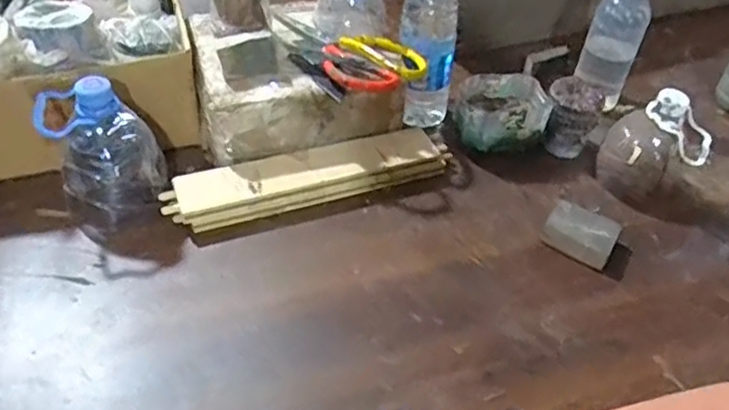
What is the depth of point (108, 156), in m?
0.581
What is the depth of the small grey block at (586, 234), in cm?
67.0
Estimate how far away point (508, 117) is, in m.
0.743
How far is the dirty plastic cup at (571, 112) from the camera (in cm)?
76.9
